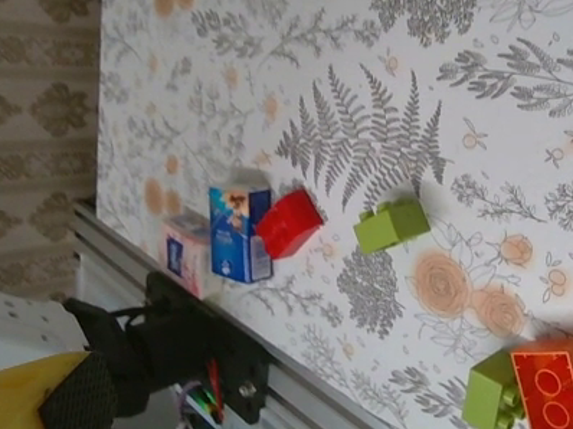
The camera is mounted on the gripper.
As seen from the camera, a string stretched from the blue-and-white packet @ (238,231) to the gripper would run in which direction, right or left?
Right.
If a radar at the camera scanned the scene, which of the red-orange brick @ (557,395) or the loose red brick @ (291,223) would give the longer echo delay?
The loose red brick.
If the blue-and-white packet @ (238,231) were removed, would the number of items to the right of the gripper, from the camera's view, go down?
No.
To slide the green brick @ (392,225) away from the red-orange brick @ (557,395), which way do I push it, right or left, from the camera's view?
Left.
Would the red-orange brick @ (557,395) have a smaller row number than the loose red brick @ (291,223) in an image array where row 0 is the top?
No.
Exchanging the loose red brick @ (291,223) with the red-orange brick @ (557,395), does the loose red brick @ (291,223) travel toward the image's right or left side?
Right.
